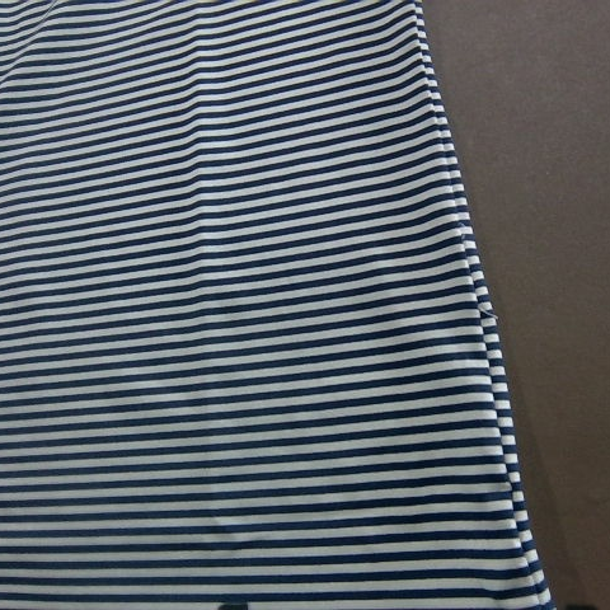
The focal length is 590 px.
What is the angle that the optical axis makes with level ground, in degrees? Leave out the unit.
67

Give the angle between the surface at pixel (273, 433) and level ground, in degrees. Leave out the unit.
1

